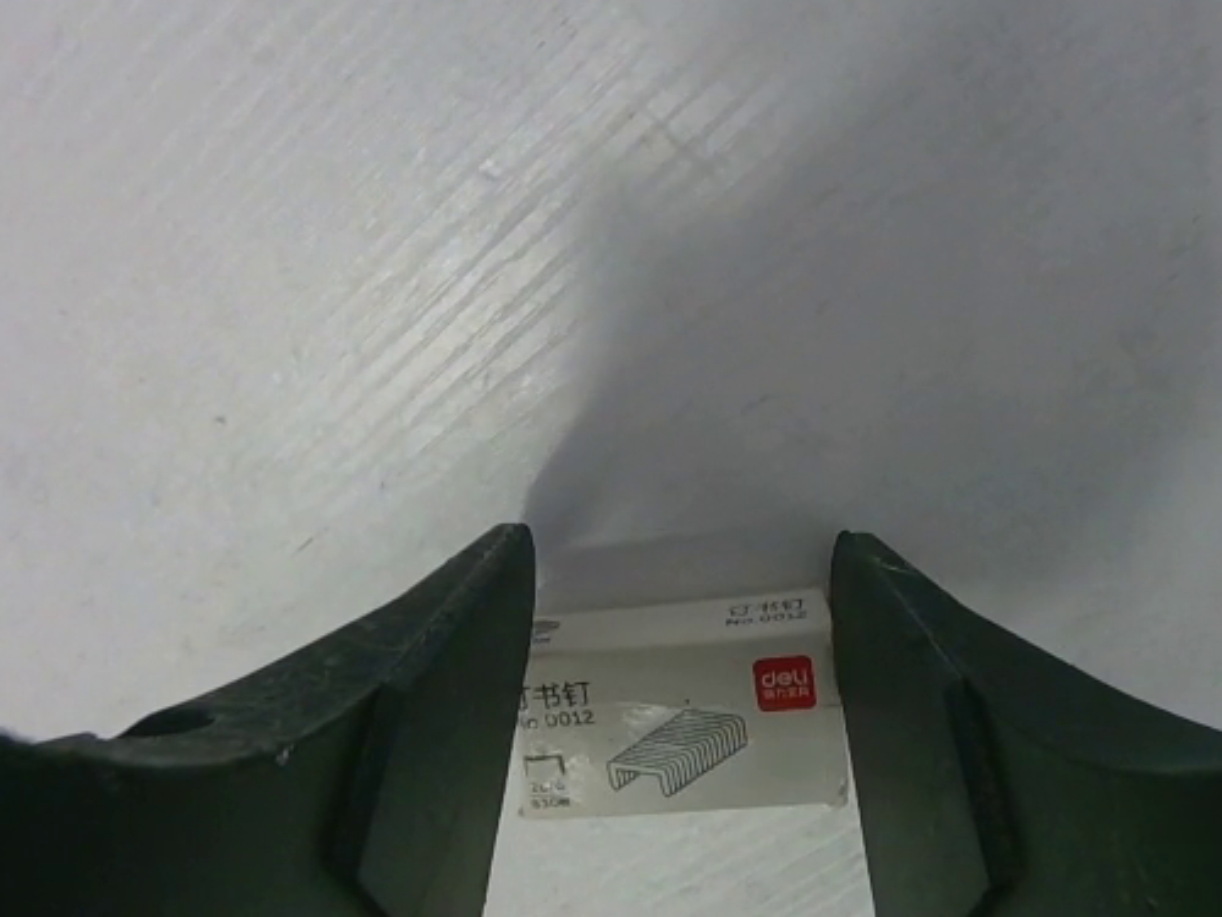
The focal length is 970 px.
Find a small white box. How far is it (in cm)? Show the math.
Position in the image: (668, 707)
Endpoints: (673, 604), (684, 809)
Size in the image = √((684 − 673)² + (809 − 604)²) = 205 px
True size ≈ 3.0 cm
Distance from the camera = focal length × true size / size in the image = 970 × 3.0 / 205 = 14.2 cm
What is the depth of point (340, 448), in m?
0.149
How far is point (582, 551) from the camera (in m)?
0.151
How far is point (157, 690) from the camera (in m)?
0.167
